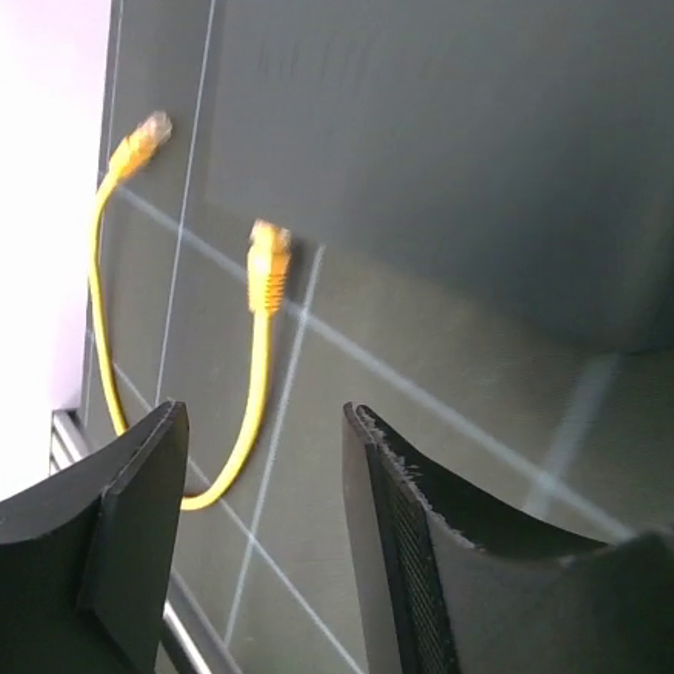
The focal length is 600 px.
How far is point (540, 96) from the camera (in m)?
0.117
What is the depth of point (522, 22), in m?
0.119
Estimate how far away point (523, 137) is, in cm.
12.1
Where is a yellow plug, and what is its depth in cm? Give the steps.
Location: (268, 254)
Endpoints: (248, 266), (287, 269)
Size in pixels = √((287 - 248)² + (269 - 266)²) = 39 px
Physical size ≈ 1.4 cm
Depth = focal length · physical size / size in pixels = 600 · 1.4 / 39 = 21.5 cm
